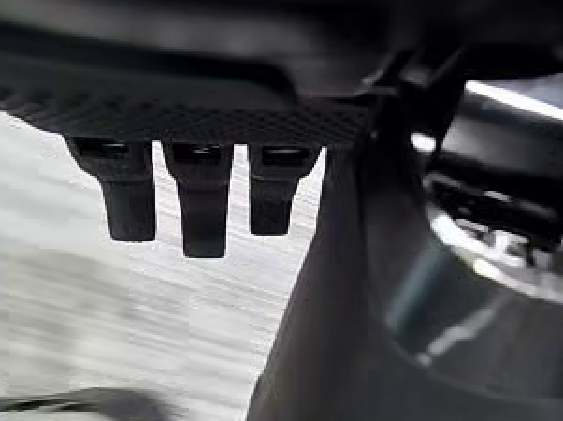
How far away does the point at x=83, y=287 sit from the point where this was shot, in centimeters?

57.5

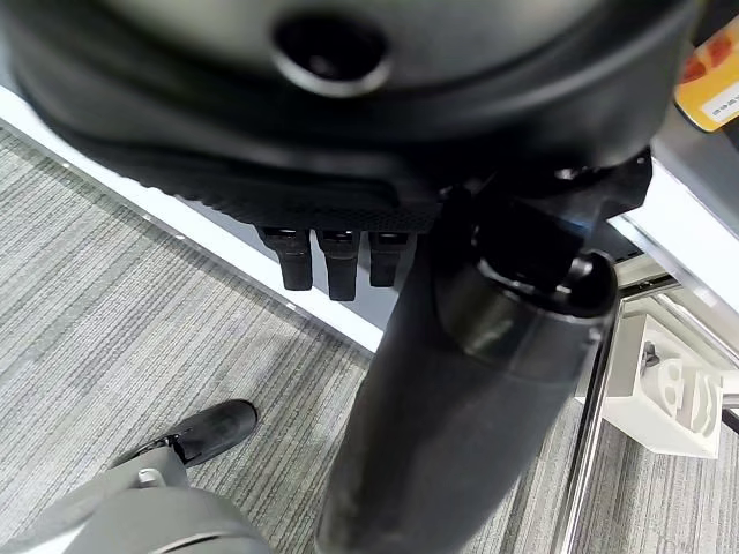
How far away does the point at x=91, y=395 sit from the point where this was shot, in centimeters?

53.8

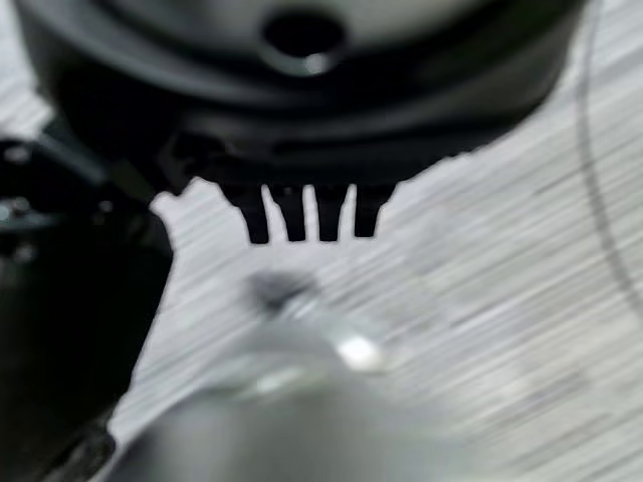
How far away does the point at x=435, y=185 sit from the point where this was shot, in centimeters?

61.5

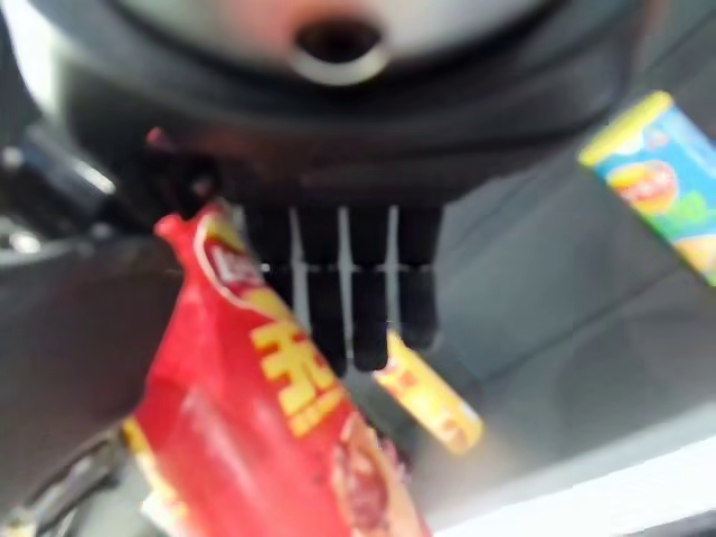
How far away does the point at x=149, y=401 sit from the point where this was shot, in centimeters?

8.0

